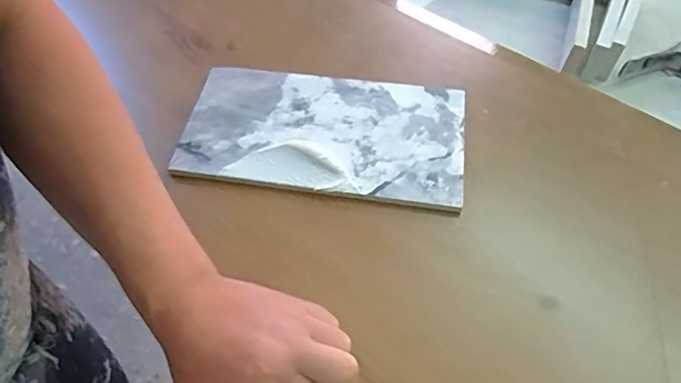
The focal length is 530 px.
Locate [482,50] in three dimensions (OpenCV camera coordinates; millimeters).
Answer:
(164, -165, 617)

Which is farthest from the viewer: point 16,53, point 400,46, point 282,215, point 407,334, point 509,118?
point 400,46

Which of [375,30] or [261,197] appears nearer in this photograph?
[261,197]

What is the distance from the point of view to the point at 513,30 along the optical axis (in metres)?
0.744

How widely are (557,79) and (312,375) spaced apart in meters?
0.420

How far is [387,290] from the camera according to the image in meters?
0.443

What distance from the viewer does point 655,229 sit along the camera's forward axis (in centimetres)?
47.9

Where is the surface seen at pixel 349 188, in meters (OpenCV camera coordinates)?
(0.008, -0.003, 0.481)

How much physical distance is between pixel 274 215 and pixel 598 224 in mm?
293

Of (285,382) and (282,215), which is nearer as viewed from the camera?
(285,382)

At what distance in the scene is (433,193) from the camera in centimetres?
47.8

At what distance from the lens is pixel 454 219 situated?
0.477 m

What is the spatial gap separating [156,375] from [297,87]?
3.352ft

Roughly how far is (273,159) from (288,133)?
3.8cm

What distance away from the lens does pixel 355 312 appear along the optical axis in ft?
1.409

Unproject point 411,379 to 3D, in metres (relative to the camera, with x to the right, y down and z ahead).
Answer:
(0.052, 0.140, 0.397)

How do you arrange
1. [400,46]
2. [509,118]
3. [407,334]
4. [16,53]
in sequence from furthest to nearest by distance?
[400,46], [509,118], [407,334], [16,53]

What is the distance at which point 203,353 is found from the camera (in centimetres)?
33.3

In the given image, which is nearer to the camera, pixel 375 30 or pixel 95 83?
pixel 95 83

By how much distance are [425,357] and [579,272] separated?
0.156 metres

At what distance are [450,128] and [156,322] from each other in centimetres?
32.7

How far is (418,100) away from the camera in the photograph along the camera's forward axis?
0.552 metres

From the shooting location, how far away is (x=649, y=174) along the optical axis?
1.654 ft
